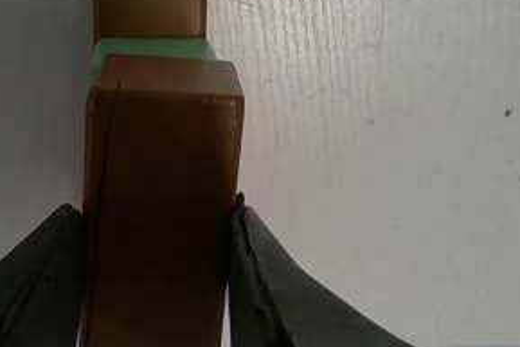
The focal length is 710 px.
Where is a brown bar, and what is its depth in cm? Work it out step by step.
Position in the image: (161, 213)
Opposite edges: (85, 204), (227, 214)
Apparent size = √((227 − 85)² + (214 − 204)²) = 142 px
Physical size ≈ 2.7 cm
Distance from the camera = focal length × physical size / apparent size = 710 × 2.7 / 142 = 13.5 cm
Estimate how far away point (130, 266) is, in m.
0.140
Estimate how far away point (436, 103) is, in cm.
22.9
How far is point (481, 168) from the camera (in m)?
0.238
